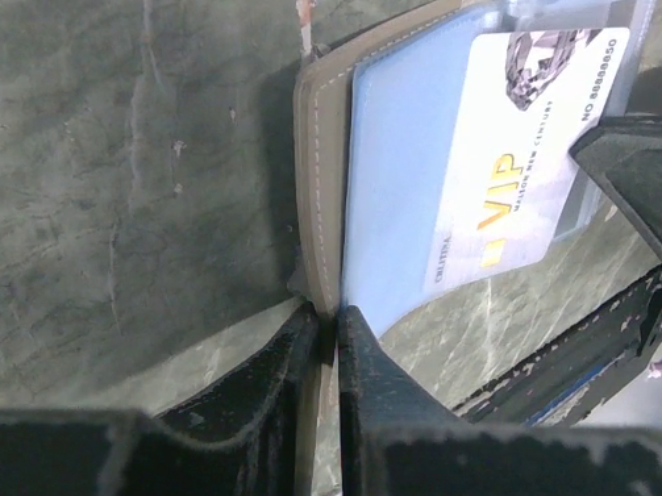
Prompt: Estimate depth: pixel column 619, row 103.
Response: About 18.6 centimetres.

Prompt: Report the depth value at pixel column 209, row 316.
Response: About 14.5 centimetres.

Prompt: Pixel column 94, row 161 is less than 18 centimetres from camera, true? Answer yes or no.
Response: Yes.

